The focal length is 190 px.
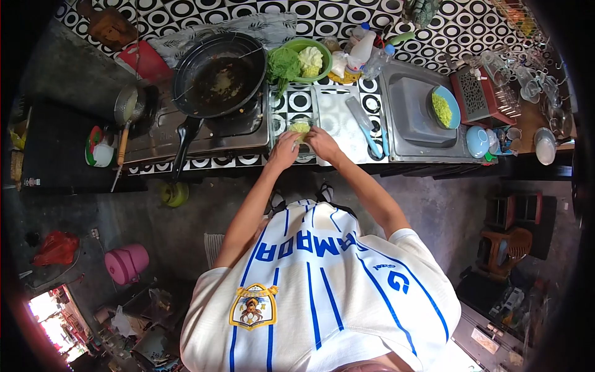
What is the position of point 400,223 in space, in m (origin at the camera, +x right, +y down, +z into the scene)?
(0.236, 0.097, 0.380)

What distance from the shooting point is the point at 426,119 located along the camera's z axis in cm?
69.3

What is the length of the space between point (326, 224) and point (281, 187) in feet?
3.660

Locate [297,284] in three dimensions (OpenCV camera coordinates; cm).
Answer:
(0.2, 13.9, 22.8)

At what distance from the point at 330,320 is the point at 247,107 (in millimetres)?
590

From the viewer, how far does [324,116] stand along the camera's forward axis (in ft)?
2.297

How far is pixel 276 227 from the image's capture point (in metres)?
0.426

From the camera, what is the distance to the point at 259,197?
19.69 inches

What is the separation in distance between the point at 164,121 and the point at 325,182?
4.025ft

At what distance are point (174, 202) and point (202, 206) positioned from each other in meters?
0.305

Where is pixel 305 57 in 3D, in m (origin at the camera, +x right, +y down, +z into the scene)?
(0.035, -0.477, 0.632)

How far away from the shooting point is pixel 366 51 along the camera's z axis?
530 mm

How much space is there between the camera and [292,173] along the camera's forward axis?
5.080 feet

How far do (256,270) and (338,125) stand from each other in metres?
0.601

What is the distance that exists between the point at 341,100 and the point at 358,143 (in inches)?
7.36

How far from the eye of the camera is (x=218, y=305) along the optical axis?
0.201 meters

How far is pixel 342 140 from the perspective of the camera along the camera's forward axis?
70.9cm

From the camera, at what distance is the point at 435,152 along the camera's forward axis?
73.7cm
